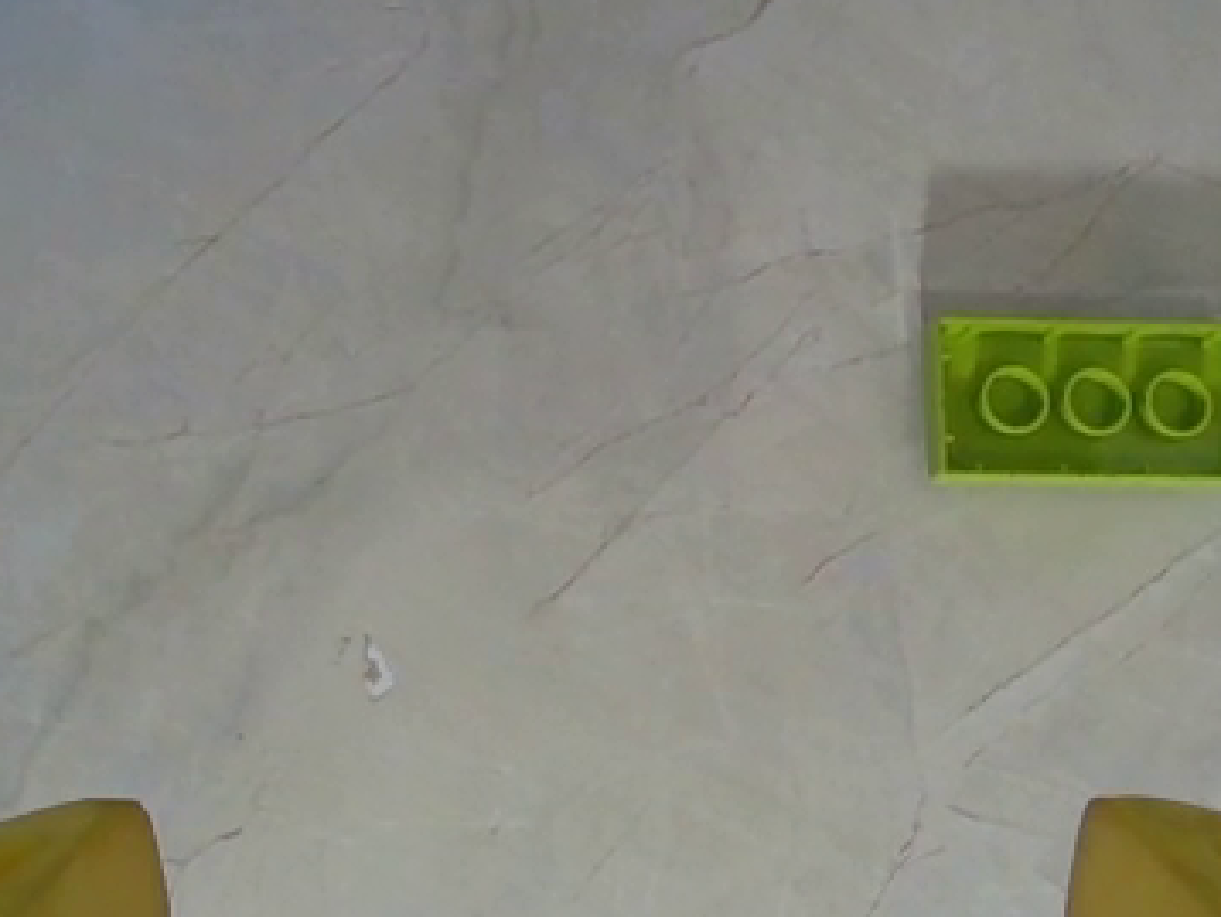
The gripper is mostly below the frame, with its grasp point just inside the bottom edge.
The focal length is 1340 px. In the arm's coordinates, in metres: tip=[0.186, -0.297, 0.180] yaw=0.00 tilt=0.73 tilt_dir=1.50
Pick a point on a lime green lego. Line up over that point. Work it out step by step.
Lime green lego: pixel (1038, 400)
Going straight down, the gripper lands at: (555, 794)
Gap right in the image ≈ 0.092 m
Gap up in the image ≈ 0.072 m
Image right, in the arm's axes = (cos(yaw), sin(yaw)) = (cos(0.00), sin(0.00)) = (1.000, 0.000)
Image up, in the arm's axes = (-sin(yaw), cos(yaw)) = (0.000, 1.000)
Move = gap right · image right + gap up · image up = 0.092 · (1.000, 0.000) + 0.072 · (0.000, 1.000) = (0.092, 0.072) m
Target = tip + move = (0.186, -0.297) + (0.092, 0.072) = (0.278, -0.225) m
Distance to move = √(0.092² + 0.072²) = 0.117 m
Lined up already (within 0.02 m)? 0.117 ≥ 0.02, so no
